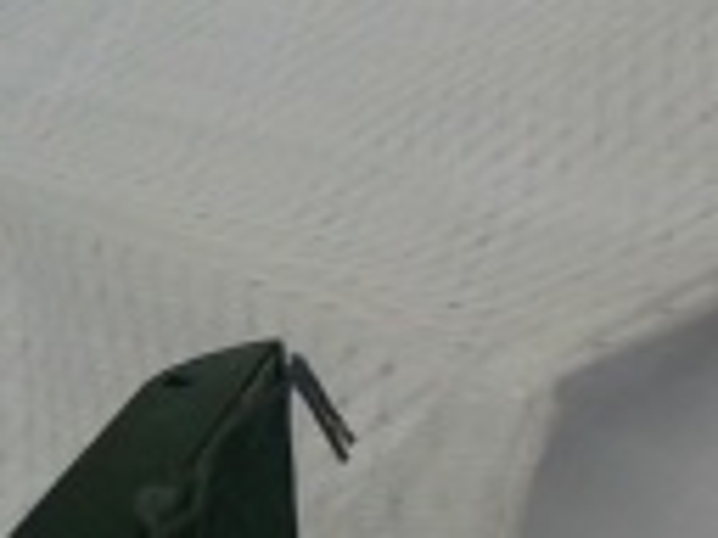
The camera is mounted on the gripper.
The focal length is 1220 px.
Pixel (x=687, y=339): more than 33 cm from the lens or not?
Nope
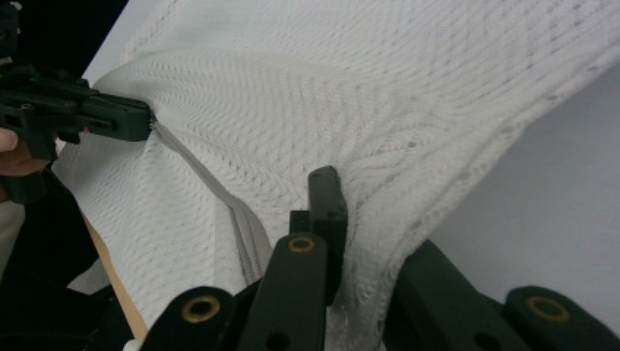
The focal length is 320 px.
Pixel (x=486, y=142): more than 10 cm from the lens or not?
Nope
